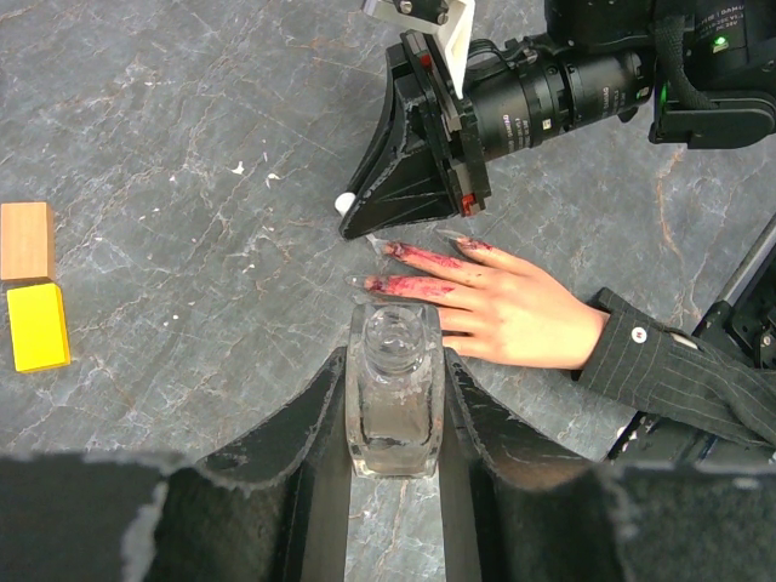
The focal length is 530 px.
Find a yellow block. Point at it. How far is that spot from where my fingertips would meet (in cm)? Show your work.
Where the fingertips would meet: at (396, 358), depth ≈ 14.9 cm
Yellow block: at (36, 302), depth ≈ 31.1 cm
Forward = object depth - fingertip depth = 31.1 - 14.9 = 16.2 cm
Right of the fingertips ≈ -21.8 cm
Down from the fingertips ≈ -1.3 cm
Straight-line distance = sqrt(forward^2 + right^2 + down^2) = sqrt(16.2^2 + (-21.8)^2 + (-1.3)^2) = 27.2 cm
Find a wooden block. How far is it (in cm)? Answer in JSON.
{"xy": [26, 217], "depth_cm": 32.2}
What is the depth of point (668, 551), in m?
0.031
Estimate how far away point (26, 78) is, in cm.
35.9
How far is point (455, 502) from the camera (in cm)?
9.4
